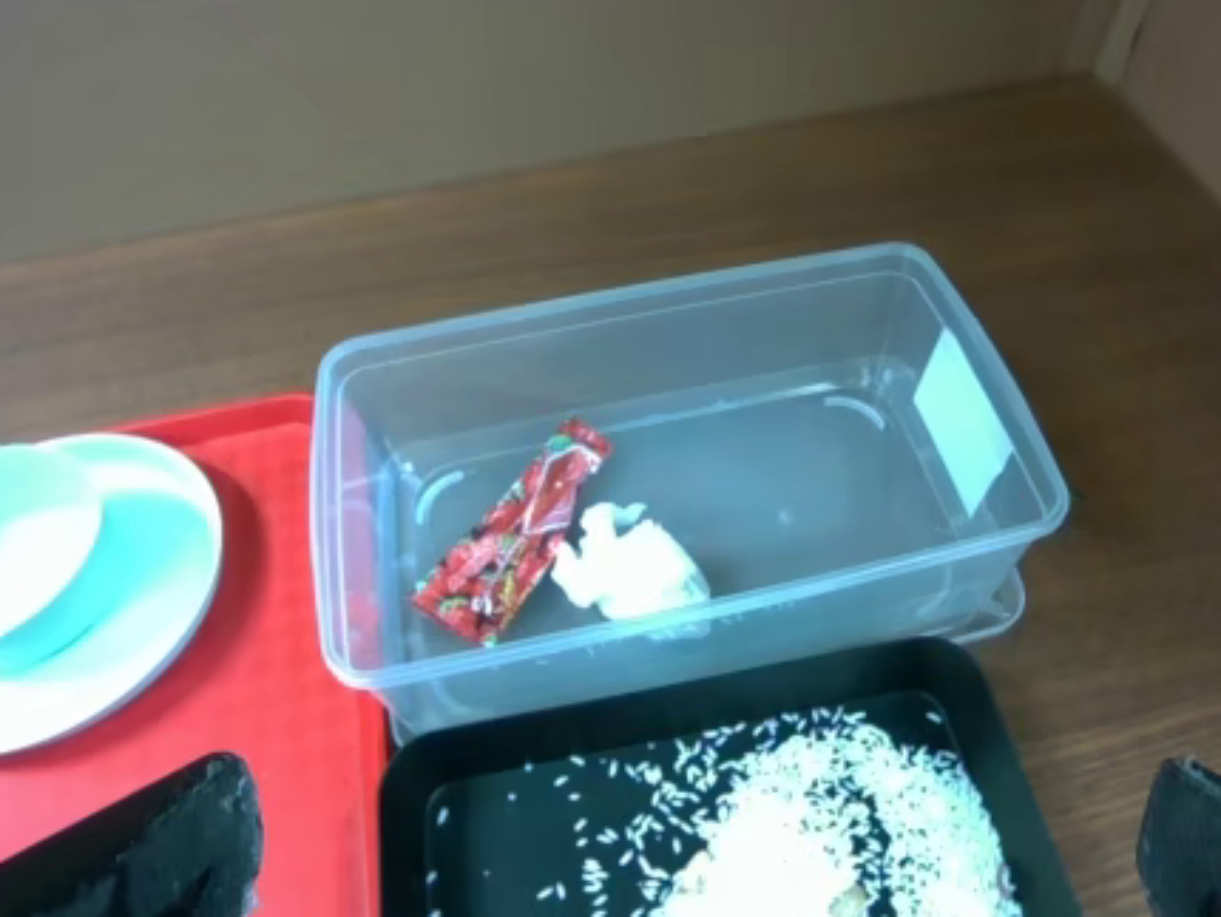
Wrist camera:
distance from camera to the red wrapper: 0.473 metres.
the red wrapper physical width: 0.042 metres.
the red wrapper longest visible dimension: 0.130 metres.
